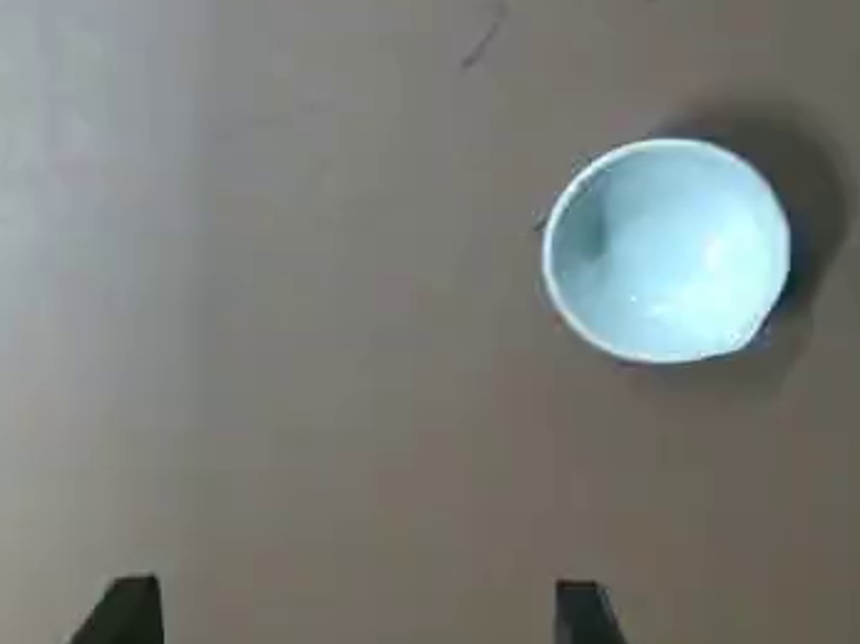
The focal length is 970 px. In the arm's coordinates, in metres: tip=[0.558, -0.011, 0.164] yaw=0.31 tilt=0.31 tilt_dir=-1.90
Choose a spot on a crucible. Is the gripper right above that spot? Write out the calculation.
Crucible: at (669, 254)
Spot straight below the gripper: (485, 268)
Gap right in the image ≈ 0.055 m
Gap up in the image ≈ 0.011 m
Image right, in the arm's axes = (cos(yaw), sin(yaw)) = (cos(0.31), sin(0.31)) = (0.952, 0.305)
Image up, in the arm's axes = (-sin(yaw), cos(yaw)) = (-0.305, 0.952)
Move = gap right · image right + gap up · image up = 0.055 · (0.952, 0.305) + 0.011 · (-0.305, 0.952) = (0.049, 0.027) m
New position = tip + move = (0.558, -0.011) + (0.049, 0.027) = (0.607, 0.016) m
Length of the move = √(0.049² + 0.027²) = 0.056 m
Lined up (within 0.02 m)? 0.056 ≥ 0.02, so no
